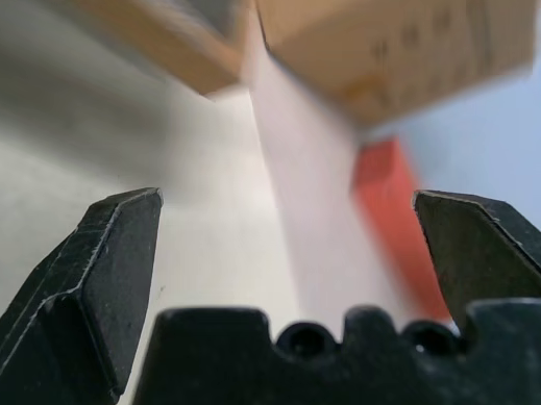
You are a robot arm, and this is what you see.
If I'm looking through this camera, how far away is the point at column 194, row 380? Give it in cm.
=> 4.9 centimetres
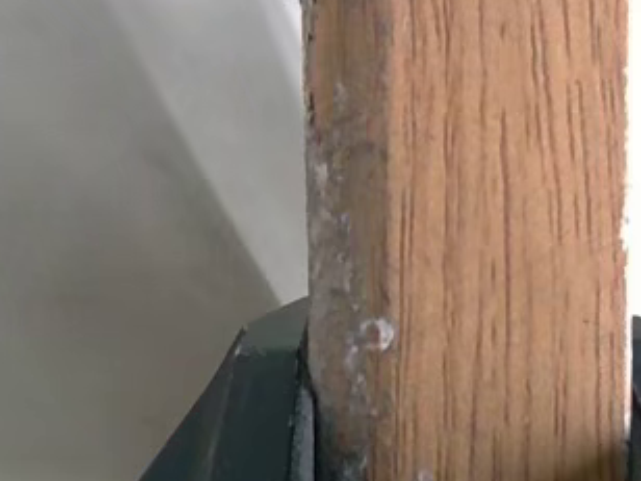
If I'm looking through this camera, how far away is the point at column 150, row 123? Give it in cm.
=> 16.7 centimetres
